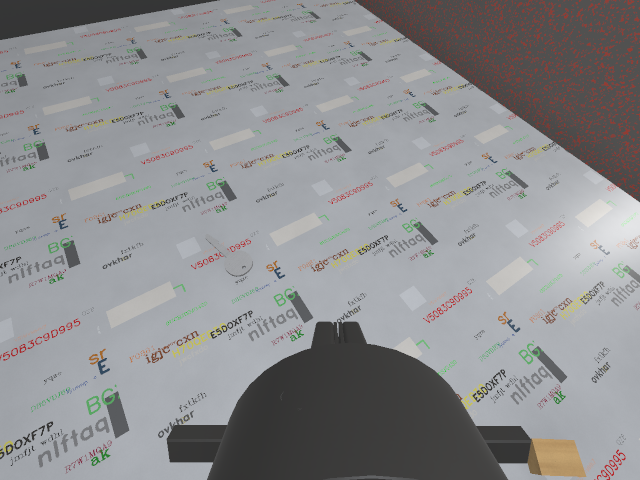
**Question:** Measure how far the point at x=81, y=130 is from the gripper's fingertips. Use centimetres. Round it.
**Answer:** I'd put it at 40 centimeters.

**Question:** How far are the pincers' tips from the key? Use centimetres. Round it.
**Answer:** Distance is 17 centimeters.

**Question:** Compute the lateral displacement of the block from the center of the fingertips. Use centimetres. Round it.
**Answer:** From here, 15 centimeters to the right.

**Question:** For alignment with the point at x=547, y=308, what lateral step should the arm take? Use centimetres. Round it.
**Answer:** Roughly 20 centimeters to the right.

